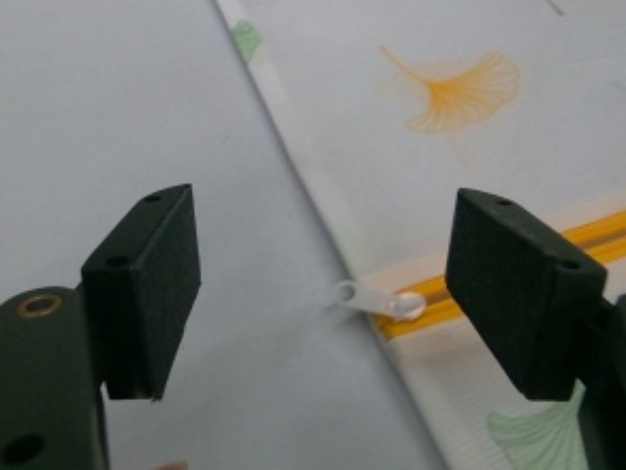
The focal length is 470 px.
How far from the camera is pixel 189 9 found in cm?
22.3

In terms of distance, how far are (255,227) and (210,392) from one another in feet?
0.186

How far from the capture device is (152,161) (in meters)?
0.173

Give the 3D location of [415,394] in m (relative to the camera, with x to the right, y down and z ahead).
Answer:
(0.029, 0.045, 0.133)

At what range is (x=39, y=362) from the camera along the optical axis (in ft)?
0.196

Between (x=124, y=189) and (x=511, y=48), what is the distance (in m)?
0.180

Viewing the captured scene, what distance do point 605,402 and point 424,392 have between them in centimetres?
6.6

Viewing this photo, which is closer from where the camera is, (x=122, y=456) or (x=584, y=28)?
(x=122, y=456)

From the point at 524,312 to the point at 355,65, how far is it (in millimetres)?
151

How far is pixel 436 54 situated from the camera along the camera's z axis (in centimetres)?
21.1

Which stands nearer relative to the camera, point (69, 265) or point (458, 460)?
point (458, 460)

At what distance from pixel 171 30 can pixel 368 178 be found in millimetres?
122

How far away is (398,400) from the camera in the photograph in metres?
0.132

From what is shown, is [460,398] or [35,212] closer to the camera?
[460,398]

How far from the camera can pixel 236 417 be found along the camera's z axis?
127 millimetres

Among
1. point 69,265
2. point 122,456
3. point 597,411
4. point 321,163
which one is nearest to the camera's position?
point 597,411

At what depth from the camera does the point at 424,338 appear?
14.2cm

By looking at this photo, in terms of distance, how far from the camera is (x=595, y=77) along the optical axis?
0.674ft

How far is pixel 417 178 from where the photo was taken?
0.570 ft

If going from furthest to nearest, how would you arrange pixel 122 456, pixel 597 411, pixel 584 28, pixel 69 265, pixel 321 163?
pixel 584 28 > pixel 321 163 > pixel 69 265 > pixel 122 456 > pixel 597 411

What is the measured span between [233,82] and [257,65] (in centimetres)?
1.4

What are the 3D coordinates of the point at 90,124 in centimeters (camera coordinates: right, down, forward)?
(-8.9, -4.4, 18.1)

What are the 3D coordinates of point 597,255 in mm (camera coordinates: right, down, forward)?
(96, 7, 160)
